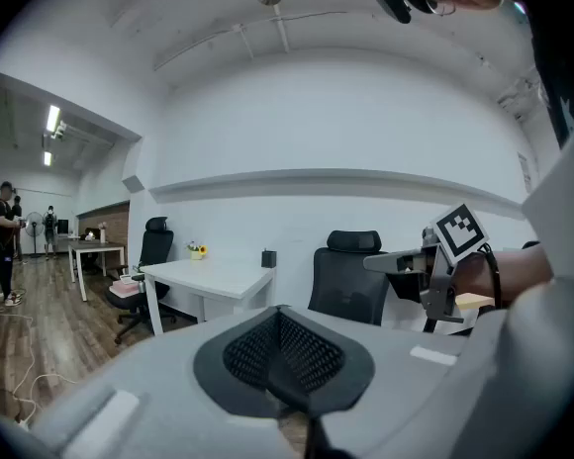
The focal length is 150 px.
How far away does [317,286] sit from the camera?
931 millimetres

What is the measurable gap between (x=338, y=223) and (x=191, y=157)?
4.768ft

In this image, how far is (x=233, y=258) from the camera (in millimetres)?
1245

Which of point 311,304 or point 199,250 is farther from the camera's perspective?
point 199,250

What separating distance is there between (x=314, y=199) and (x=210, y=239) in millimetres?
998

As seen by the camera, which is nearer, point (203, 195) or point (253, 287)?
point (253, 287)

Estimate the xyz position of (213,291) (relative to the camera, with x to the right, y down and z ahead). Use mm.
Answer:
(-332, 280, 597)

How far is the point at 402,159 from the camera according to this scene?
90.1 centimetres

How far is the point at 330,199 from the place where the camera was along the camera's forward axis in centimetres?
113.6

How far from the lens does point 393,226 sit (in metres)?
1.047

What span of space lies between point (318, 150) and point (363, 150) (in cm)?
32.8

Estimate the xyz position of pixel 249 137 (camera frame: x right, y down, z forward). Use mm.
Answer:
(-295, -765, 1099)

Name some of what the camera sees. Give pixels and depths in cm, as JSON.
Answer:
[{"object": "white table", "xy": [212, 274], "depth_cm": 80.0}, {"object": "small black pen holder", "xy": [269, 259], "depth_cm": 106.4}]

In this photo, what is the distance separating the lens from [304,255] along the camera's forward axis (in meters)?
1.148

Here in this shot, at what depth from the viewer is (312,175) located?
44.24 inches

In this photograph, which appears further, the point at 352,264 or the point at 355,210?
the point at 355,210

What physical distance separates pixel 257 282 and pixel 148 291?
2.644ft

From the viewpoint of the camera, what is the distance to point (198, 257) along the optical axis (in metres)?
1.171
